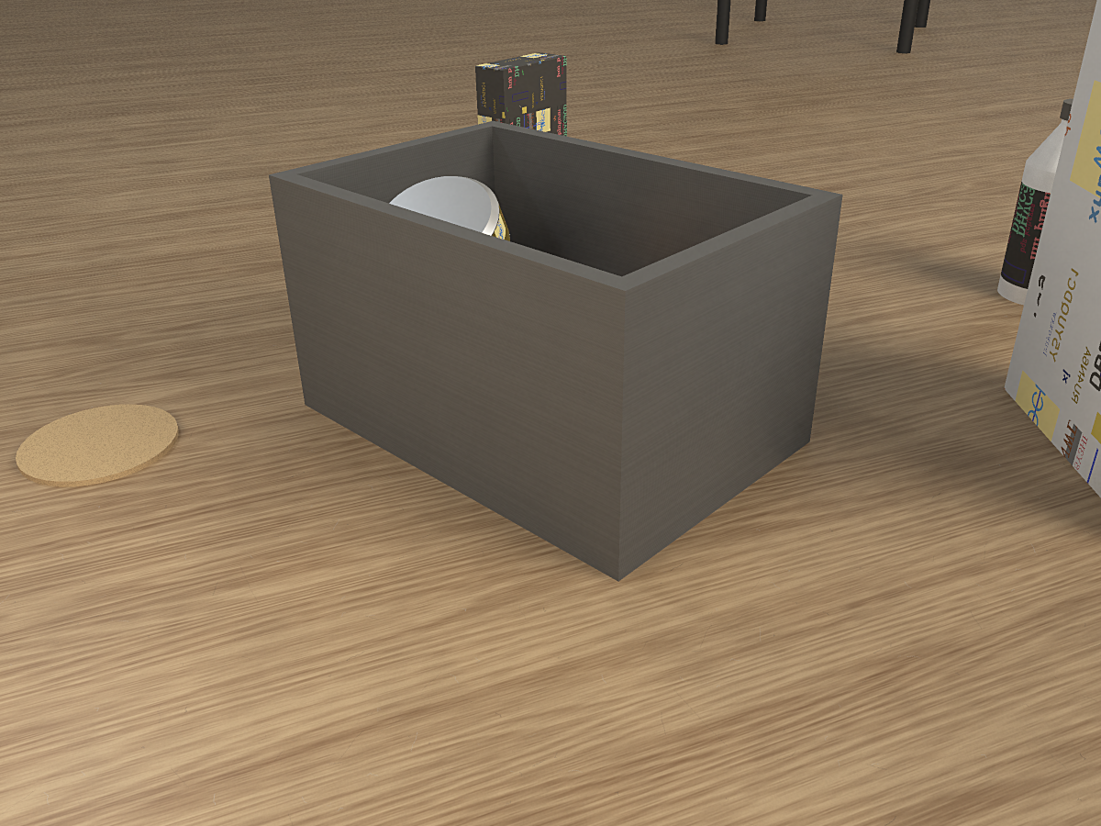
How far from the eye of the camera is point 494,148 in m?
0.747

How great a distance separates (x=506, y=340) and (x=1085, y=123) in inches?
15.34

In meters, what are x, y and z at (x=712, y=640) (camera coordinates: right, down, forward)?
(0.082, 0.114, 0.490)

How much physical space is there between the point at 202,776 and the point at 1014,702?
0.367m

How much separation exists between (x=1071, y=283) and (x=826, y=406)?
174 mm

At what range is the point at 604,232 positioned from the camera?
70.0 cm

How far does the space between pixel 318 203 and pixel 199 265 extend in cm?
42.4

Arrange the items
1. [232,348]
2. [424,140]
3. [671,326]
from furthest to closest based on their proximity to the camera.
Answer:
[232,348] > [424,140] > [671,326]

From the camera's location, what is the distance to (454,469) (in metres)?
0.605

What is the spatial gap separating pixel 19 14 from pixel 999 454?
303.9 centimetres

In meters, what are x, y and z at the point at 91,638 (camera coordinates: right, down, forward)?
(-0.235, 0.115, 0.499)

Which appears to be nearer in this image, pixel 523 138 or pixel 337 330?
pixel 337 330

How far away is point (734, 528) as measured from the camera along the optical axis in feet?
1.879

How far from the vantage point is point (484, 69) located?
3.072ft

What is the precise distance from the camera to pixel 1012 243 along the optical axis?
849 millimetres

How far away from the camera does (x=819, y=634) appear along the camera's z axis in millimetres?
493

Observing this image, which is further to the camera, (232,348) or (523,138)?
(232,348)

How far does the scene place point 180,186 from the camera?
1.218 m

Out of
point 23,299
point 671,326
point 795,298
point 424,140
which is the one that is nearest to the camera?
point 671,326

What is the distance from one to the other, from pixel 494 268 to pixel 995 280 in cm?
59.7

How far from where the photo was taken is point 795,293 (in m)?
0.571

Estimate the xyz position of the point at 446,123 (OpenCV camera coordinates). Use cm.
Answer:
(-16.0, -44.6, 149.9)
